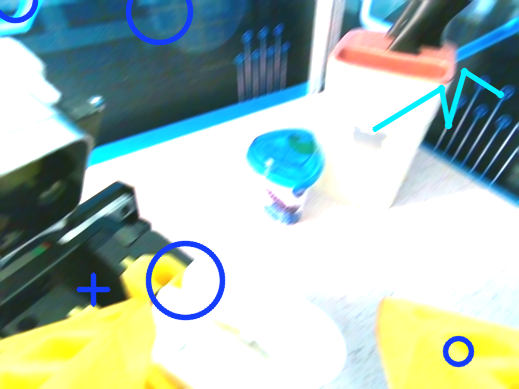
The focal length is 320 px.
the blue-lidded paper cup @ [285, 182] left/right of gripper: right
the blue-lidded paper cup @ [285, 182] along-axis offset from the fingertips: 272 mm
